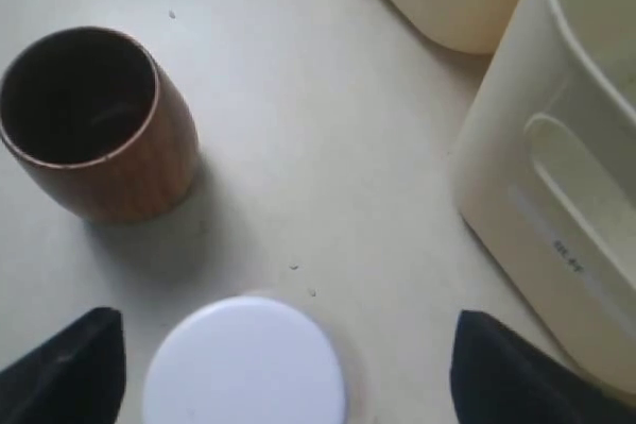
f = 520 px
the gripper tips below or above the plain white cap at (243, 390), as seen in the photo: above
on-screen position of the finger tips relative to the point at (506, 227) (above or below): below
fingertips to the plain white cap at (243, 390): 2.5 cm
